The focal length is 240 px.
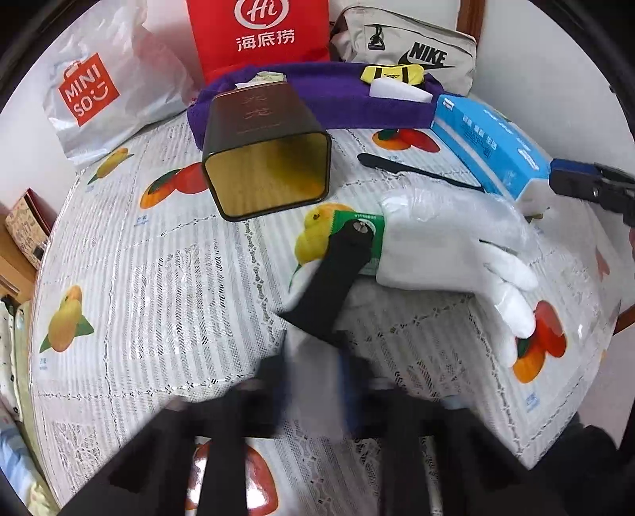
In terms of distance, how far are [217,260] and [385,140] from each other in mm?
207

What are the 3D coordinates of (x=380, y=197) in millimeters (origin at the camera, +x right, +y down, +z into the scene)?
(53, -62, 182)

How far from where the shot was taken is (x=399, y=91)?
244mm

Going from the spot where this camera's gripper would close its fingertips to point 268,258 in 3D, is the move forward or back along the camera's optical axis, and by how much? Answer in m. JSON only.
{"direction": "forward", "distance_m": 0.025}

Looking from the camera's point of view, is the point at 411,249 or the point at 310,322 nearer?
the point at 310,322

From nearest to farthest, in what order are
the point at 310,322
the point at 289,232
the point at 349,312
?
the point at 310,322 → the point at 349,312 → the point at 289,232

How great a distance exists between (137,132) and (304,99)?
294 millimetres

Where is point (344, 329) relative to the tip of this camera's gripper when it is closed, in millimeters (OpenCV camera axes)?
(17, -5, 0)

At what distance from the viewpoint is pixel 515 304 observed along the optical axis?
0.116m

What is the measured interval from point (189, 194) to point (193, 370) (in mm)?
149

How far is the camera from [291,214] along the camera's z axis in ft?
0.569

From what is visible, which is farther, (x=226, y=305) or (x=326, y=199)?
(x=326, y=199)

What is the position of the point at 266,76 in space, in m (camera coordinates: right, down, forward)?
(-0.068, -0.292, 0.263)

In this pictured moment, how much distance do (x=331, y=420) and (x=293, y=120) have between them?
173 mm

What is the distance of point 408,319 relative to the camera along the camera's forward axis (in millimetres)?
133

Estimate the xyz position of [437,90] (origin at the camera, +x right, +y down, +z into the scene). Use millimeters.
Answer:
(196, -293, 265)

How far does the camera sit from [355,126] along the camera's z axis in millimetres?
232

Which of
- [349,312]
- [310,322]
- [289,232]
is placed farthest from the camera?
[289,232]

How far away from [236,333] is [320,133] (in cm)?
12.6

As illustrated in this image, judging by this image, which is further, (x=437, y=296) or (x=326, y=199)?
(x=326, y=199)

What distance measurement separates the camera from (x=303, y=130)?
0.124m

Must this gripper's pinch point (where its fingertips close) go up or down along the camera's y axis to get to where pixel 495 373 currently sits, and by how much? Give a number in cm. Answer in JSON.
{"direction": "down", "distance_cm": 2.7}

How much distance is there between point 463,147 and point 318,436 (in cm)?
29.2

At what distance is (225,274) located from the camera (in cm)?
15.0

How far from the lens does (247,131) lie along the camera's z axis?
125 mm

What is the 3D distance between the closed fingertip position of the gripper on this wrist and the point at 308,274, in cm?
3.6

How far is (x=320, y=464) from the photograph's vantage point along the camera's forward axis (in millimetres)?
96
